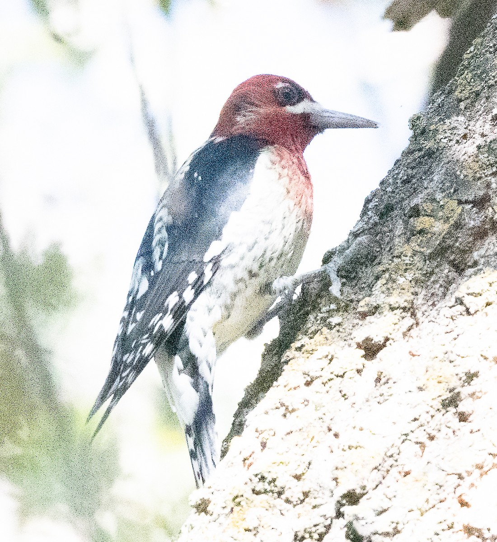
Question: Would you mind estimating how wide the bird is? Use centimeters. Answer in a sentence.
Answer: A gripper closing on the bird needs an opening of about 6.2 centimeters.

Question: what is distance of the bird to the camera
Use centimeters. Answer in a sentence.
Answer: From the look of it, the bird is 32.7 centimeters from the camera.

